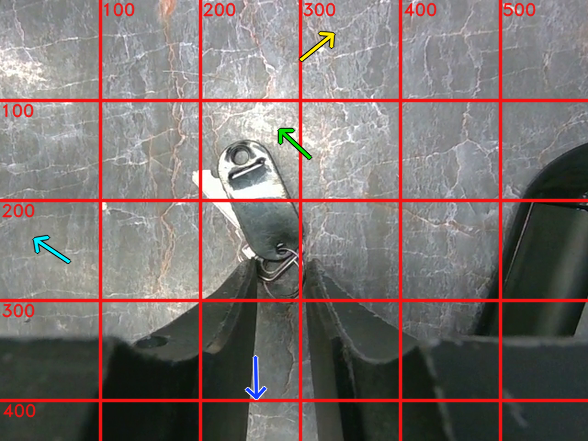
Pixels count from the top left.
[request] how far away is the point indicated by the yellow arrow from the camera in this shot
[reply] Looks like 15.3 cm.
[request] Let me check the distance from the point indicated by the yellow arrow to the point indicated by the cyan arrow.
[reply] Around 14.6 cm.
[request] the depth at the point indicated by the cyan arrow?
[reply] The camera is 16.2 cm from the point indicated by the cyan arrow.
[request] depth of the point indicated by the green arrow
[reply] Around 15.4 cm.
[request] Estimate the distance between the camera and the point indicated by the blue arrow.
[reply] 15.6 cm.
